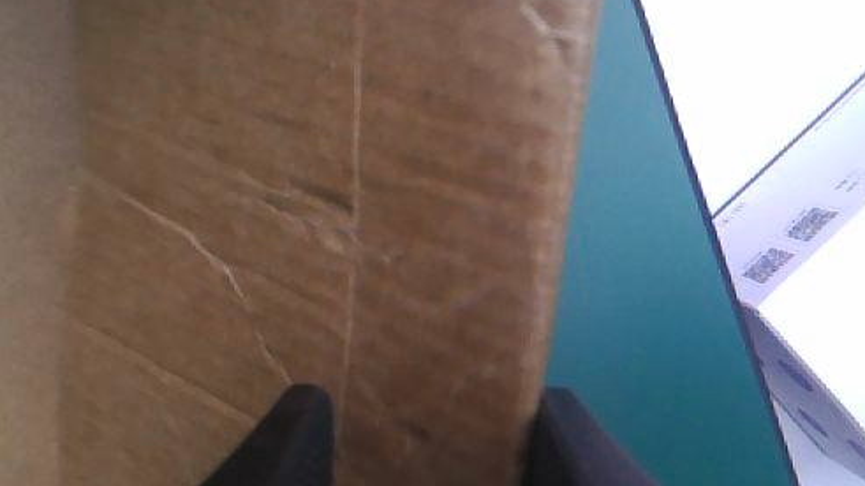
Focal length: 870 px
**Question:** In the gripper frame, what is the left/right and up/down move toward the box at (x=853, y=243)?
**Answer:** 12.8 cm to the right, then 2.6 cm down.

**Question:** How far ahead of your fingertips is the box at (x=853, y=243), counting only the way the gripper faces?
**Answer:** Approx. 14.0 cm.

